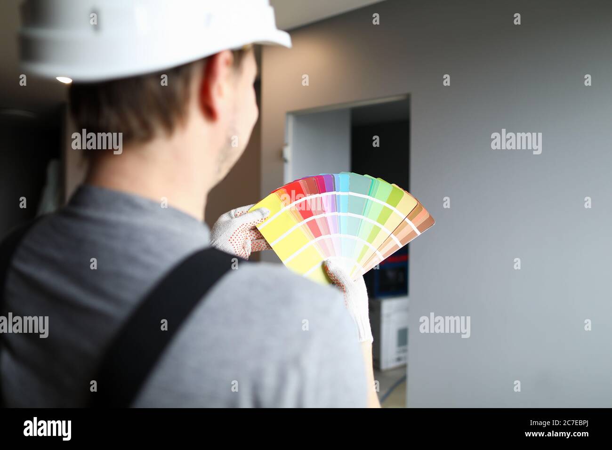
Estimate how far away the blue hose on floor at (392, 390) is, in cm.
336.3
